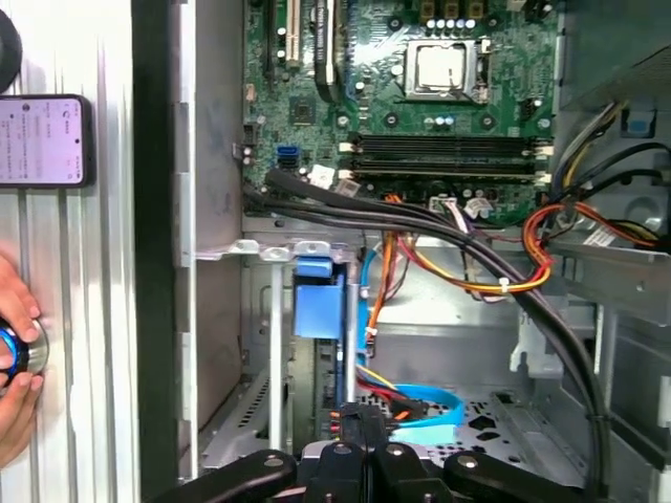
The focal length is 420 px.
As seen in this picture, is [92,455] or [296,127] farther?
[92,455]

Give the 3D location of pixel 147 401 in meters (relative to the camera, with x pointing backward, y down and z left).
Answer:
(-0.196, 0.069, 0.090)

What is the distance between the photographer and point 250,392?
313 mm

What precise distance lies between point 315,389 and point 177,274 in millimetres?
89

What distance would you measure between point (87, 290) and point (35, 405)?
0.393 feet

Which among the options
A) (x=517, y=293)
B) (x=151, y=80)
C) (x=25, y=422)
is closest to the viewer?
(x=151, y=80)

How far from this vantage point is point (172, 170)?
0.188 m

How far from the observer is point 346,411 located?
161mm

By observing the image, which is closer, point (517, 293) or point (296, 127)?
point (517, 293)

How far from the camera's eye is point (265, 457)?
10.5 centimetres

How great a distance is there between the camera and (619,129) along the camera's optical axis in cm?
32.5

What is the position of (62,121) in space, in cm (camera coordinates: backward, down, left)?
(-35.2, -11.7, 23.5)

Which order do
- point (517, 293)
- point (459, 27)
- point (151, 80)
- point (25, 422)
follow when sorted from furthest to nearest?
1. point (25, 422)
2. point (459, 27)
3. point (517, 293)
4. point (151, 80)

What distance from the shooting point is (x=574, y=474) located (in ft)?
0.816

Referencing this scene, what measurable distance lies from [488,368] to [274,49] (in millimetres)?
318

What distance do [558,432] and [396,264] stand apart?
0.567 feet

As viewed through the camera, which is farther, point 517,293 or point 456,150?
point 456,150

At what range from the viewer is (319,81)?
0.267 m

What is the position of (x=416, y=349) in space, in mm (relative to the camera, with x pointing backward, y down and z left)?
(-359, 80, -70)

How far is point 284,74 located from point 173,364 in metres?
0.240

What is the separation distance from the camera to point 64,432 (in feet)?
1.286

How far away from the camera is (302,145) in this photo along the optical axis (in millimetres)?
335

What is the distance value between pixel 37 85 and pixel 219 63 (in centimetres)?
19.9
